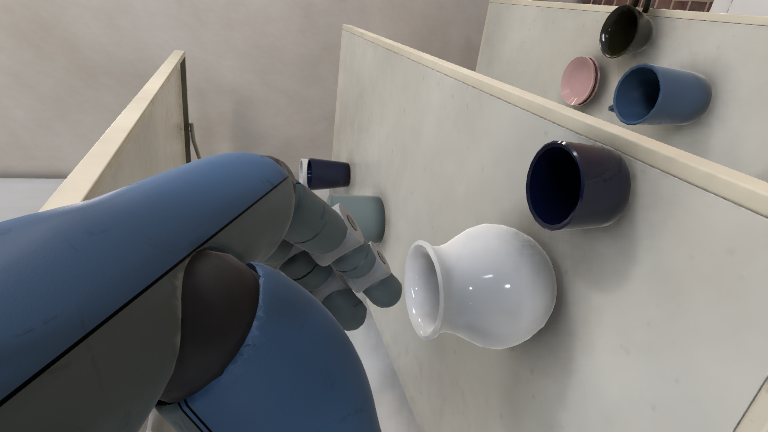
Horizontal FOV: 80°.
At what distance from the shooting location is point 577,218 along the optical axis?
1.047 feet

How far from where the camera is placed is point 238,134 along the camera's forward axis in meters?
1.501

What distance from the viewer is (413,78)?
2.348 feet

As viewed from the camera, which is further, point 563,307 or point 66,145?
point 66,145

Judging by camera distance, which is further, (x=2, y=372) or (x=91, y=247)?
(x=91, y=247)

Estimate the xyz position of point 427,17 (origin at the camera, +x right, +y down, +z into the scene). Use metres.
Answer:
(0.142, -0.649, 1.507)

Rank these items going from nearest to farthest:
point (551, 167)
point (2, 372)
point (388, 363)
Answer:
point (2, 372), point (551, 167), point (388, 363)

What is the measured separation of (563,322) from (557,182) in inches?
4.74

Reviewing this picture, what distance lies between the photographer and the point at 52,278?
8.0 cm

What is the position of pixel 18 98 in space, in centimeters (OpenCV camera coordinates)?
(-102.2, -32.9, 129.0)

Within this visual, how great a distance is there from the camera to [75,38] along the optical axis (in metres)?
1.266

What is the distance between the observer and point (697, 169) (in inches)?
10.92

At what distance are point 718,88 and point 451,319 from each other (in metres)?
0.583

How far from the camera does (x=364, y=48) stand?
98.2cm

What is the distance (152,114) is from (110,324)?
0.738 metres

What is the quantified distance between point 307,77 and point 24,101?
2.615 feet

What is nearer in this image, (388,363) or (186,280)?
(186,280)

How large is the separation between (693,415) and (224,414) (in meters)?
0.295

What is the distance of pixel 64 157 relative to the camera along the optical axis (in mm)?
1388

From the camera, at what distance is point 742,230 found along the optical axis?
25.3 centimetres

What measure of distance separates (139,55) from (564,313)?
4.526 ft

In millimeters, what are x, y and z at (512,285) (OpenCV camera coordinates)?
(102, 55, 365)

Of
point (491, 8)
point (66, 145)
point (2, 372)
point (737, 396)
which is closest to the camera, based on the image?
point (2, 372)
